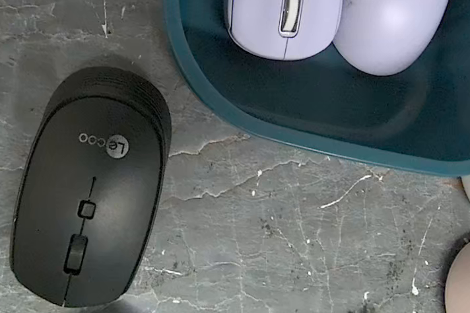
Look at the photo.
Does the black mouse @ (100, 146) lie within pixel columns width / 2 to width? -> no
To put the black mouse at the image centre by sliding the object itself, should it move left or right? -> right
